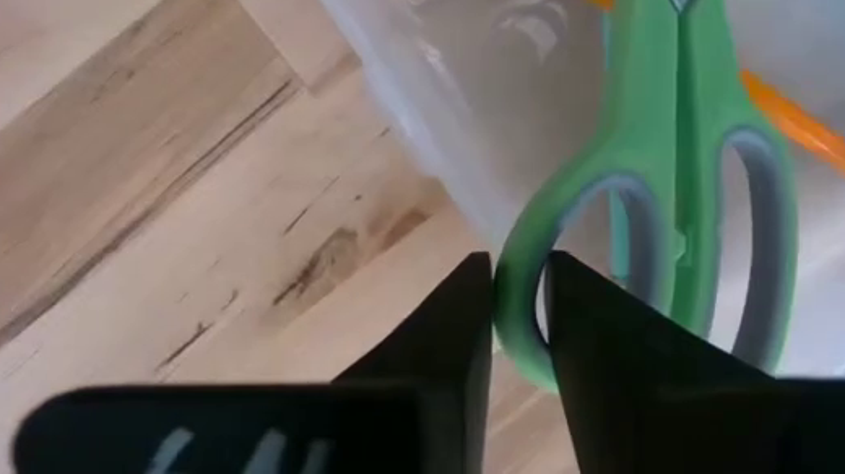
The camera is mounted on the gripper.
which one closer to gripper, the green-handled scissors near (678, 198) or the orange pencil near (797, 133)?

The green-handled scissors

